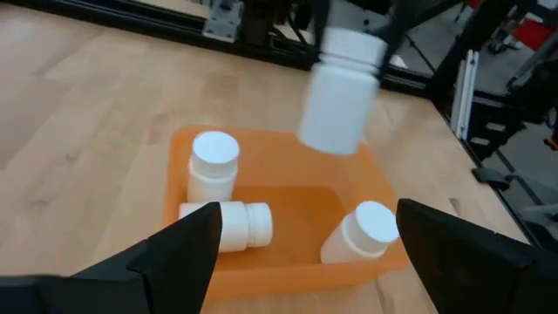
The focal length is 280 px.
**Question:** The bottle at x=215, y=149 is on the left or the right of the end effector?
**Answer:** The bottle at x=215, y=149? left.

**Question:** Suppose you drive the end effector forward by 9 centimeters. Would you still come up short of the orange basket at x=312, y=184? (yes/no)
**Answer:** yes

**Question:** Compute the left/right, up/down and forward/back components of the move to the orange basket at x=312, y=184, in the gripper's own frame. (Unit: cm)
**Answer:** Move 2.4 centimeters to the right, 7.7 centimeters down and 18.9 centimeters forward.

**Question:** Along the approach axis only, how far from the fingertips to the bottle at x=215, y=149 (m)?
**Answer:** Around 0.107 meters forward.

